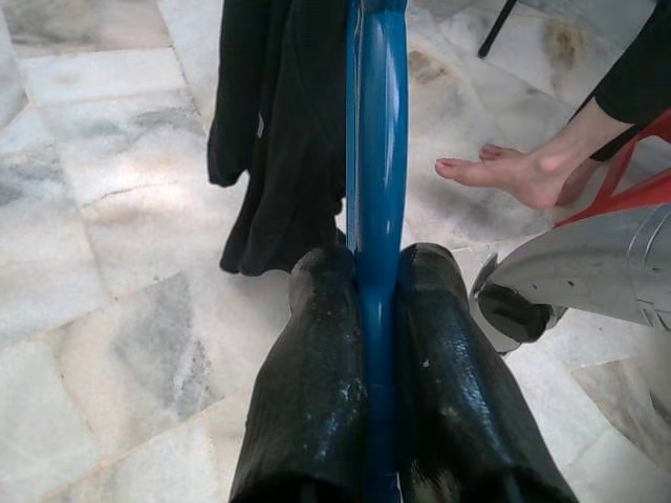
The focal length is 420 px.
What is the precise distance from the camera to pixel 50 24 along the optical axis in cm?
91.4

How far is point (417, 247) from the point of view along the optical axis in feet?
0.280

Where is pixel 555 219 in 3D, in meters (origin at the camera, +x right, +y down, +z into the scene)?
(0.520, -0.085, 0.984)

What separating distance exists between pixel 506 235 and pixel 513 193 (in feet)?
0.508

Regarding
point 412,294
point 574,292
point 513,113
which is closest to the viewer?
point 412,294

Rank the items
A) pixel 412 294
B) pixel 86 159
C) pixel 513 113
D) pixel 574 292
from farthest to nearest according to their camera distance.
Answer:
pixel 513 113 > pixel 86 159 > pixel 574 292 > pixel 412 294

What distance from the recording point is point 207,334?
0.765 meters

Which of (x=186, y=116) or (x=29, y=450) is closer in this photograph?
(x=29, y=450)

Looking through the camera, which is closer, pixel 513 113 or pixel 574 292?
pixel 574 292

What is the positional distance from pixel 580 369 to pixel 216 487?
827 millimetres

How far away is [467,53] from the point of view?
1.074m

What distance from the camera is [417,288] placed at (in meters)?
0.072

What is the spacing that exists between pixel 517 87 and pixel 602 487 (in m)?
0.957

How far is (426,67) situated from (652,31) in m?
0.512

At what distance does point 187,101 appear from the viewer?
89.4cm

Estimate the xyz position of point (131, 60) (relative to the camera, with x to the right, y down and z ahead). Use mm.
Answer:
(-441, -425, 906)

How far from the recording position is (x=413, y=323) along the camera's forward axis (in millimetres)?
69

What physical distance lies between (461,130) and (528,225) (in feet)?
0.900

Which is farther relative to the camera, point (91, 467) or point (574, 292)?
point (91, 467)

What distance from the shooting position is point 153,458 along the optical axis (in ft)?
2.278

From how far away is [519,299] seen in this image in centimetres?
42.7

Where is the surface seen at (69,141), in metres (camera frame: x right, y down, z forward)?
(-0.535, -0.230, 0.843)

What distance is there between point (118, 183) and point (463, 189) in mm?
736
